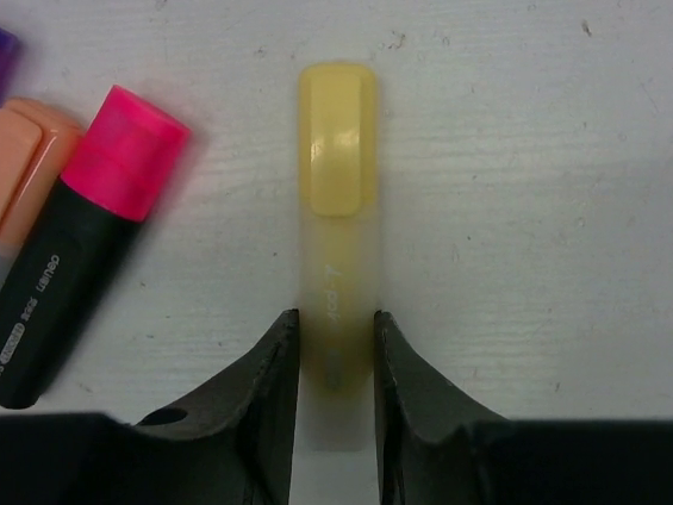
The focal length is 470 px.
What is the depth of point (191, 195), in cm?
14.9
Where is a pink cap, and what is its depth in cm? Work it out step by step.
Location: (126, 169)
Edge pixels: (98, 205), (156, 107)
Size in pixels = √((156 - 98)² + (205 - 107)²) = 114 px
Real size ≈ 3.3 cm
Distance = focal length × real size / size in pixels = 470 × 3.3 / 114 = 13.6 cm
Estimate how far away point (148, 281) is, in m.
0.151
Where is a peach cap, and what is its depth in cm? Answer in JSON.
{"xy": [19, 160], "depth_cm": 13.1}
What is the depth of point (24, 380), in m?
0.142
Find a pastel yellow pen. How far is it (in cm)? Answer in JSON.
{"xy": [336, 256], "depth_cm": 14.1}
